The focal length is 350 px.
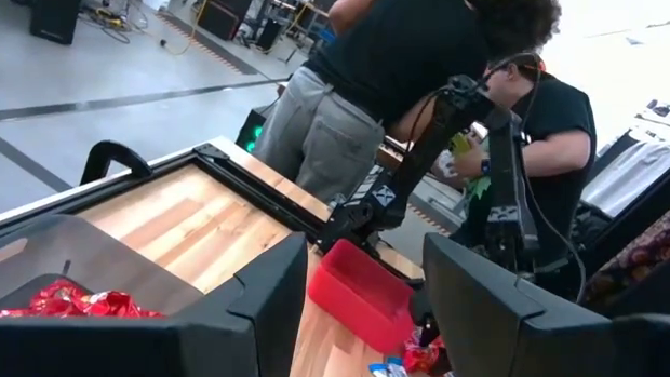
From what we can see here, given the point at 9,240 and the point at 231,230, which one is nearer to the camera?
the point at 9,240

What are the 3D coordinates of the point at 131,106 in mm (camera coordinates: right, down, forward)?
(-1448, -584, 2482)

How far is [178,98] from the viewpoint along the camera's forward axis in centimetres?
298.5

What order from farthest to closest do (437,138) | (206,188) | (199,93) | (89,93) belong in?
(199,93) > (89,93) > (206,188) > (437,138)

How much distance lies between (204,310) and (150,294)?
0.37m

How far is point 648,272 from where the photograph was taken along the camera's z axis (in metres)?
2.01

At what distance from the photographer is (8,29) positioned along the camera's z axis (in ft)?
8.04

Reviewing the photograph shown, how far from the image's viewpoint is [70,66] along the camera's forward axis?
2498 mm

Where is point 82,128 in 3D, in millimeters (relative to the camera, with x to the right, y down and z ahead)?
(-1462, -351, 2020)

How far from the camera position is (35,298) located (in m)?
0.35

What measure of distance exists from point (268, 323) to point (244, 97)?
408.3 centimetres

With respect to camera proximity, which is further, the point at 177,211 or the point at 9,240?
the point at 177,211

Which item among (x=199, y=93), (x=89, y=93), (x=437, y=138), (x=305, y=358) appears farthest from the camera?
(x=199, y=93)

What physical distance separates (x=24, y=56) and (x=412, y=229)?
3.22 meters

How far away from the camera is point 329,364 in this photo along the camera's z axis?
50.2 centimetres

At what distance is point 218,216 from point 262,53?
17.632 feet

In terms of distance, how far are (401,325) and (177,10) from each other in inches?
209.64

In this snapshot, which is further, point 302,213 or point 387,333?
point 302,213

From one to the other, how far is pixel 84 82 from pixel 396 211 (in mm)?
2685

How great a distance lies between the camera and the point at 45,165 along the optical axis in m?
1.66

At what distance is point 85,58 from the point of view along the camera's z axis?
106.25 inches

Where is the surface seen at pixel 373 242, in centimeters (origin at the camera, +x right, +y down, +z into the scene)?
(8.6, 12.2, 79.0)

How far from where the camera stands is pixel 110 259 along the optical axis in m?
0.38
